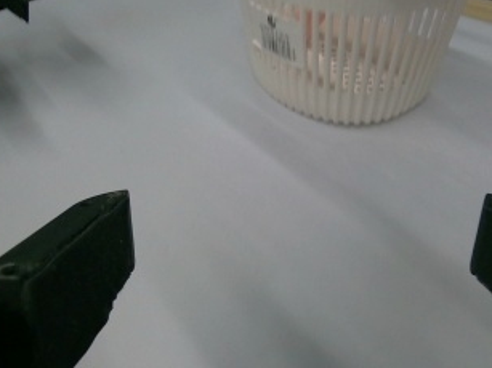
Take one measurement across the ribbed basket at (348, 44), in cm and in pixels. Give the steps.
Actual span: about 12.9 cm
Opposite edges: (250, 54), (443, 54)
Span in the image = 443 - 250 = 193 px
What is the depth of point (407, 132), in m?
0.24
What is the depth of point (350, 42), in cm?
19.9
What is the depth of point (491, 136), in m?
0.23
